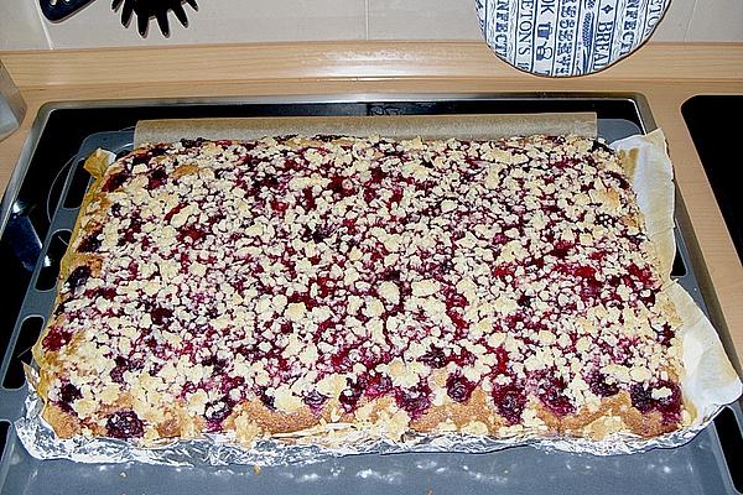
Give me the depth of the parchment paper @ <368, 128>.
104.5 centimetres
I'd like the distance from the camera to the aluminum foil @ <307, 454>.
88.7 centimetres
Depth to the baked cake crust @ <360, 295>, please.
90.6 centimetres
Compute the depth of the point at <736, 165> in camera coordinates.
104.4 centimetres
Depth to the point at <534, 381>, please.
87.0 centimetres
How far away from the viewer does the point at <525, 151> sit?
98.9 centimetres
